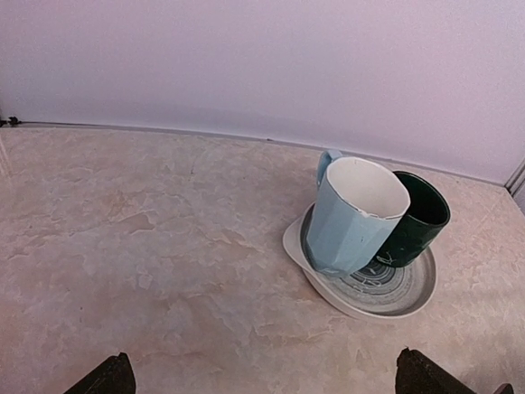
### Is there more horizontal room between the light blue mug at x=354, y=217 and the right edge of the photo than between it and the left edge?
no

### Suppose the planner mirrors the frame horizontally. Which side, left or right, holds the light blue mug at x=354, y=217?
left

